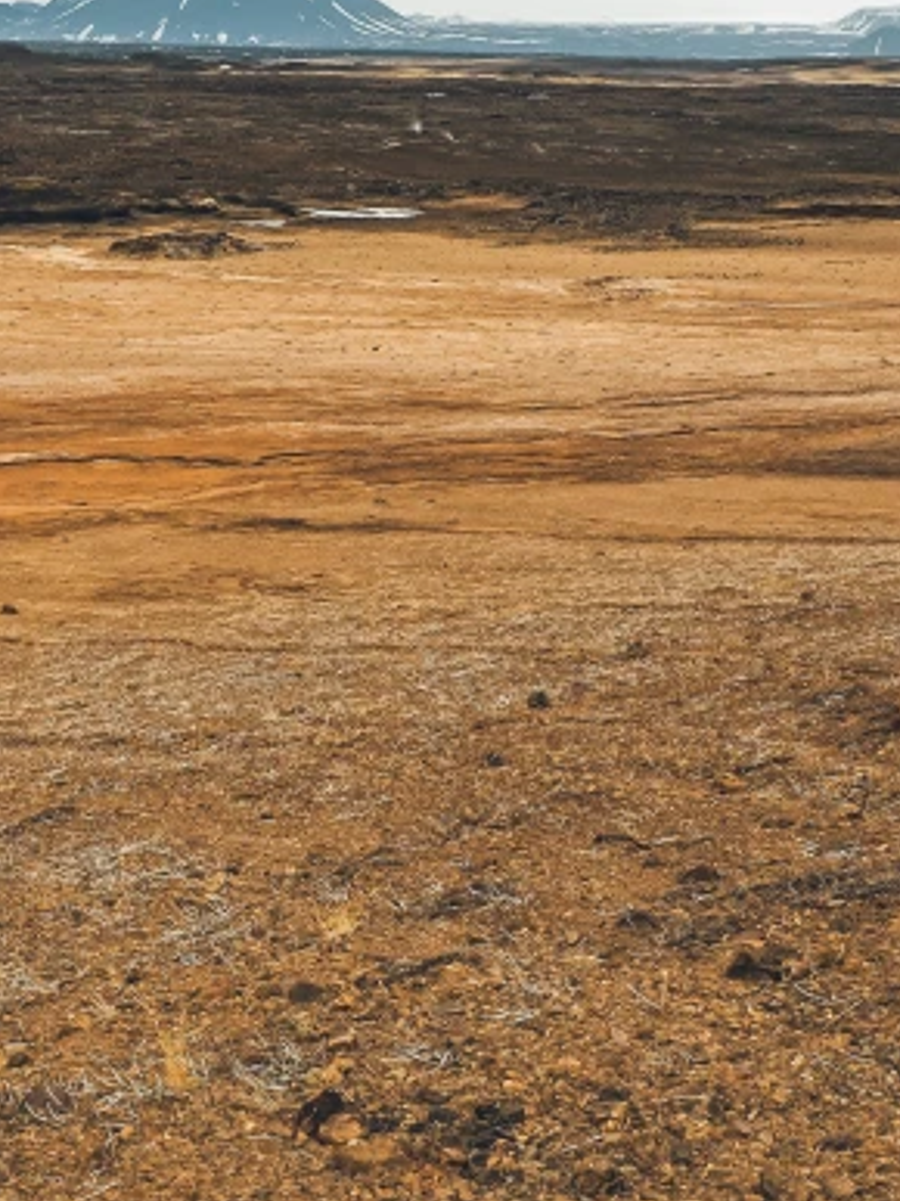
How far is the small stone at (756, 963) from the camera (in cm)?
736.7
